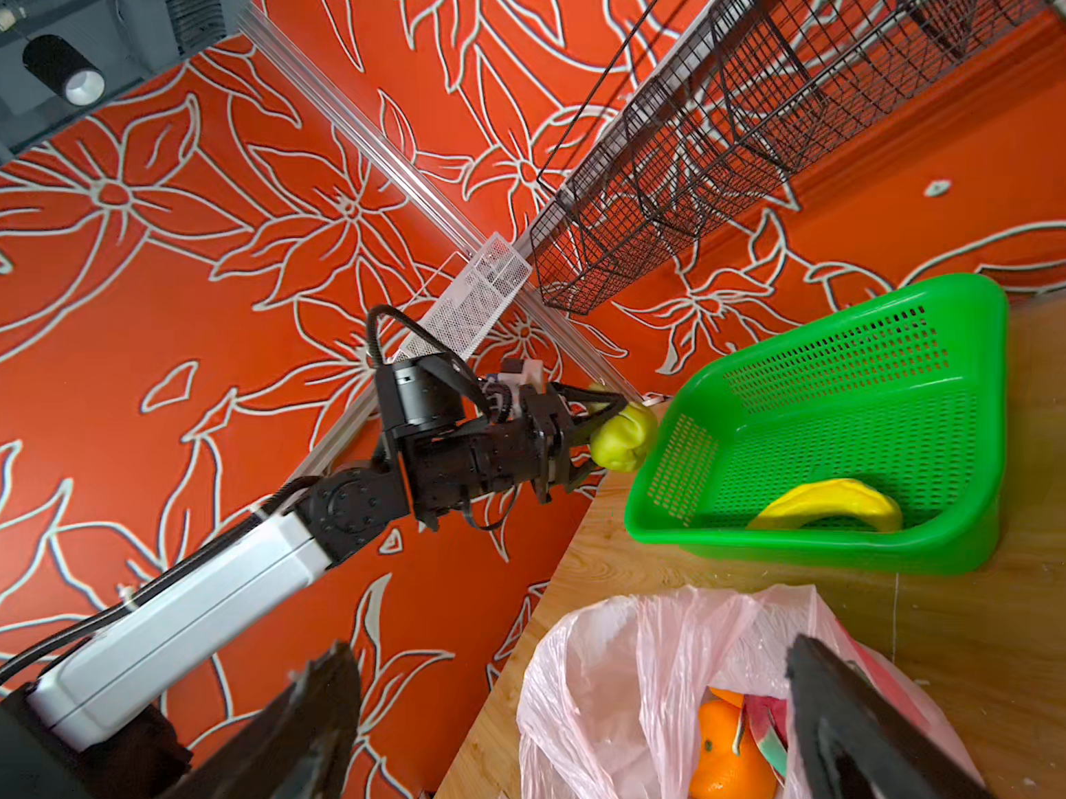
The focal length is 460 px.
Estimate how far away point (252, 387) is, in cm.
68.4
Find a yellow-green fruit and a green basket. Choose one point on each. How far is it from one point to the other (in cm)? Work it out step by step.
Yellow-green fruit: pixel (625, 439), depth ≈ 46.4 cm
Green basket: pixel (868, 396), depth ≈ 51.1 cm
Offset across the image ≈ 27.8 cm
Depth offset = 51.1 - 46.4 = 4.7 cm
Straight-line distance = √(offset across the image² + depth offset²) = √(27.8² + 4.7²) = 28.2 cm
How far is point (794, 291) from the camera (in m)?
0.612
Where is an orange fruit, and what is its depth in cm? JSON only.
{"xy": [735, 785], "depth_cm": 33.4}
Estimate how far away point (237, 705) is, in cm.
61.8
